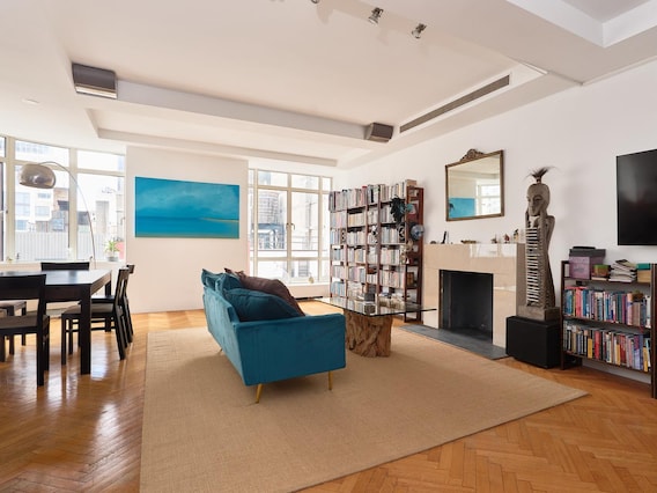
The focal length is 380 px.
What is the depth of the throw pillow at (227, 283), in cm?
353.9
